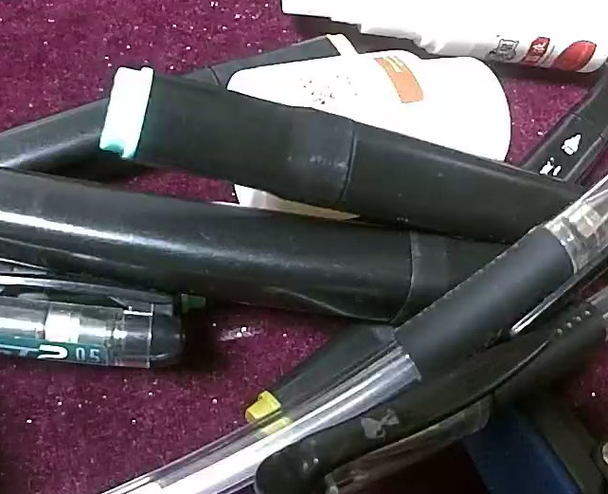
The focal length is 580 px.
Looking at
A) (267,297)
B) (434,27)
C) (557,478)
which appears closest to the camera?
(557,478)

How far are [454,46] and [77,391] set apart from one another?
12.6 cm

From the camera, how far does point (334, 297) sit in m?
0.098

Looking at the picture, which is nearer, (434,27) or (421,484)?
(421,484)

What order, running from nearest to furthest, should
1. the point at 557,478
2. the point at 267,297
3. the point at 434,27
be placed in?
1. the point at 557,478
2. the point at 267,297
3. the point at 434,27

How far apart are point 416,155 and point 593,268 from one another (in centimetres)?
3.7

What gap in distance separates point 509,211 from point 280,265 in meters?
0.042

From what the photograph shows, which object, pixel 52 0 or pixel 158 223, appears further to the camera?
pixel 52 0

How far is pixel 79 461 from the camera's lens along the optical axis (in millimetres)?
102

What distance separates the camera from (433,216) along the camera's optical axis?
9.7cm

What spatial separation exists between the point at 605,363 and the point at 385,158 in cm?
8.6

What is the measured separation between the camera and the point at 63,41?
5.67 inches

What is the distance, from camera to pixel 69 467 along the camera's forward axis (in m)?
0.101

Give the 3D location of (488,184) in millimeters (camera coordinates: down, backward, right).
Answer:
(-10, -98, 32)

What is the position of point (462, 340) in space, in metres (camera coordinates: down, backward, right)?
(0.015, -0.088, 0.025)

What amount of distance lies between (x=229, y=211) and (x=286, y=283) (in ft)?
0.050

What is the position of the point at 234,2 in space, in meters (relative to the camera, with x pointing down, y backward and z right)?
(-0.071, -0.160, -0.019)

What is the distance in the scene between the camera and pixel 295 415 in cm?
9.3

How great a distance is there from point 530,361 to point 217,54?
4.35 inches

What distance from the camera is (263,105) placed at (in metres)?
0.083

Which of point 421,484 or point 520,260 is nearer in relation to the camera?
point 520,260

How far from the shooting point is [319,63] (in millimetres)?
111

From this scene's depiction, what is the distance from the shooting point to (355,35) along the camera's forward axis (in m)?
0.157
